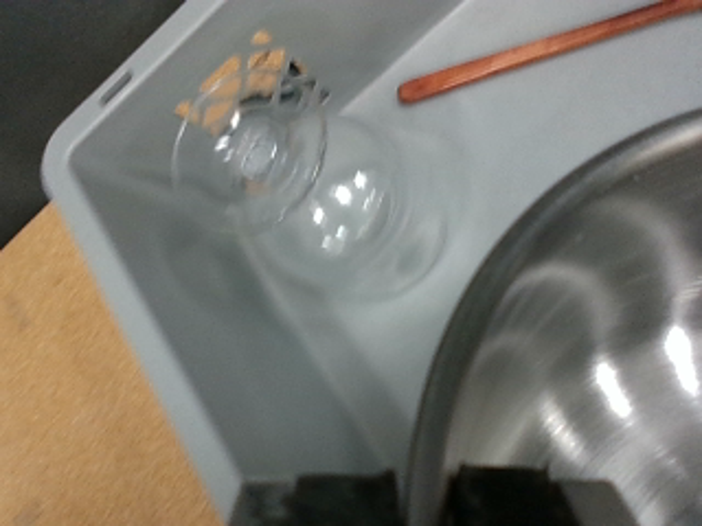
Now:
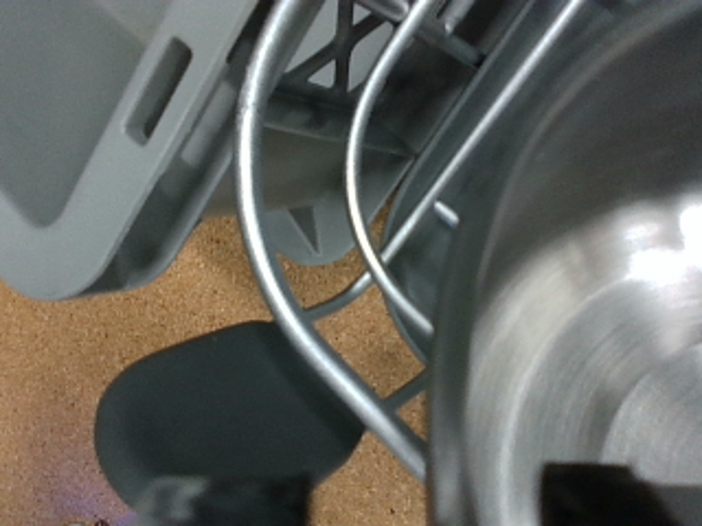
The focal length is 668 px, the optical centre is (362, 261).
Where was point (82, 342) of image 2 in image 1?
out of view
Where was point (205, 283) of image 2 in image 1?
out of view
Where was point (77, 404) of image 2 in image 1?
out of view
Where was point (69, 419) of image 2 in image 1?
out of view
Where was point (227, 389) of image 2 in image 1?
out of view
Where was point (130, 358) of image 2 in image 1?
out of view
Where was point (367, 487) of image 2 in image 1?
out of view
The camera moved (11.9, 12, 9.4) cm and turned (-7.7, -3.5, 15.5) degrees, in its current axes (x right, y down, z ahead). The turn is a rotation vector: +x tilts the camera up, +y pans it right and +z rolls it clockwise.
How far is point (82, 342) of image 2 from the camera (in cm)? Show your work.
In image 1: out of view, so can't triangulate
Depth by eye ≈ 37.2 cm
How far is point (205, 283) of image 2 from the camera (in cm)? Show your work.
In image 1: out of view, so can't triangulate
Depth by eye ≈ 33.0 cm
